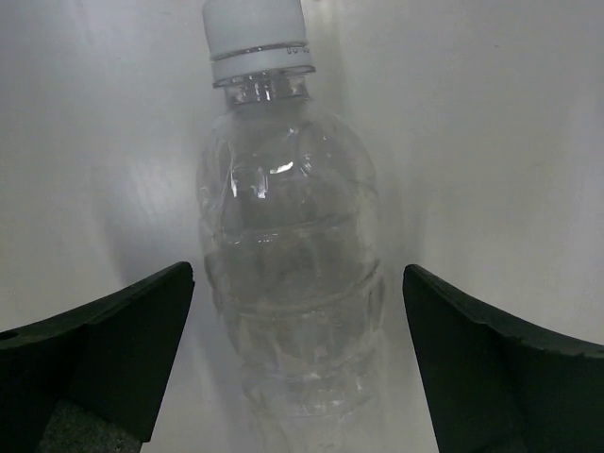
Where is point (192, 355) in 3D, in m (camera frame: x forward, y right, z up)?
(0.193, -0.062, -0.069)

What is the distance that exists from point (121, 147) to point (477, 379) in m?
0.147

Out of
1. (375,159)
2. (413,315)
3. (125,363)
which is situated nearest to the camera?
(125,363)

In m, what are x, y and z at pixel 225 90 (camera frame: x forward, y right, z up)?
(0.140, -0.032, 0.051)

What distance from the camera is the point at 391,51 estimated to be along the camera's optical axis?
139 mm

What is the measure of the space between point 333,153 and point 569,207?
4.52 inches

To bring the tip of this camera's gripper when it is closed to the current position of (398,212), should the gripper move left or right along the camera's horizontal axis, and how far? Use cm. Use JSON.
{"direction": "right", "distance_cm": 4.5}

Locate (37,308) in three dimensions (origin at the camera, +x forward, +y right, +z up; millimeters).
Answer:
(177, -132, -41)

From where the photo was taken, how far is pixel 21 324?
0.591ft

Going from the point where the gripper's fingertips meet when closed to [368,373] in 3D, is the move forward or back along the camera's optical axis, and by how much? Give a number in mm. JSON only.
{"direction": "forward", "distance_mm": 50}

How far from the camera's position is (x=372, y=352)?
194mm

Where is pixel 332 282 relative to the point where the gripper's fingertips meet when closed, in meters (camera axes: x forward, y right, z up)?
(0.003, 0.015, -0.005)

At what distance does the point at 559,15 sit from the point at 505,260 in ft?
0.345

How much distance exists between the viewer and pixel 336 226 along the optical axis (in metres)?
0.147

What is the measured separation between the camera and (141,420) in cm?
10.6

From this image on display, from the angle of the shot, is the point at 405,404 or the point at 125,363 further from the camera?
the point at 405,404

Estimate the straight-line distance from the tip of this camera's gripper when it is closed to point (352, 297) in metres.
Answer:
0.030

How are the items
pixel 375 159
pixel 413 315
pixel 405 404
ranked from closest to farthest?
1. pixel 413 315
2. pixel 375 159
3. pixel 405 404

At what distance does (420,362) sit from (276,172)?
0.083 m

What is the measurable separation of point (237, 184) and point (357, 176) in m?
0.049

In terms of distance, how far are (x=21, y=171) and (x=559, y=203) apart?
234mm

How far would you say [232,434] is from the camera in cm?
22.0

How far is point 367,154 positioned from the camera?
0.154 m

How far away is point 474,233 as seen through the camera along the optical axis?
0.172 m

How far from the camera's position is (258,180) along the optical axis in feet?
0.454

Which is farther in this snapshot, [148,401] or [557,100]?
[557,100]

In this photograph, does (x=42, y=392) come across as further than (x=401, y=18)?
No
